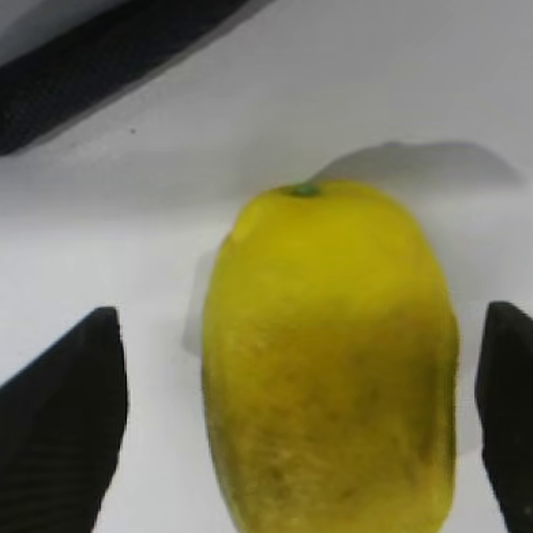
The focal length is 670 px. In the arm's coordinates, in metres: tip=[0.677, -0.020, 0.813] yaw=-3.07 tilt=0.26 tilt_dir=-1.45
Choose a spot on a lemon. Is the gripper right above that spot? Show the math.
Lemon: at (329, 364)
Going straight down, the gripper lands at: (297, 350)
Error right in the picture ≈ 0.005 m
Error up in the picture ≈ 0.001 m
Picture right, in the arm's axes = (cos(yaw), sin(yaw)) = (cos(-3.07), sin(-3.07)) = (-0.997, -0.072)
Picture up, in the arm's axes = (-sin(yaw), cos(yaw)) = (0.072, -0.997)
Move = error right · picture right + error up · picture up = 0.005 · (-0.997, -0.072) + 0.001 · (0.072, -0.997) = (-0.005, -0.001) m
Goal = tip + move = (0.677, -0.020) + (-0.005, -0.001) = (0.672, -0.021) m
Distance to move = √((-0.005)² + (-0.001)²) = 0.005 m
Lined up (within 0.02 m)? 0.005 < 0.02, so yes
